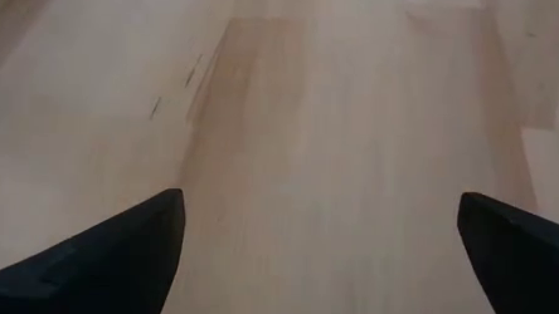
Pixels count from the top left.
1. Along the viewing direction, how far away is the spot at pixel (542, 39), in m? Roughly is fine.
approximately 0.20 metres
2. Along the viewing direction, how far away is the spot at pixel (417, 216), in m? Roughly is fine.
approximately 0.15 metres
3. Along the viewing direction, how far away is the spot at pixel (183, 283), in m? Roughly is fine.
approximately 0.14 metres
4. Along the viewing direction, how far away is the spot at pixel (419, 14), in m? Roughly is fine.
approximately 0.22 metres
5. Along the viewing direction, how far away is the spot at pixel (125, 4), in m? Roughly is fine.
approximately 0.23 metres
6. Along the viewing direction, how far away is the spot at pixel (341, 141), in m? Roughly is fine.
approximately 0.17 metres
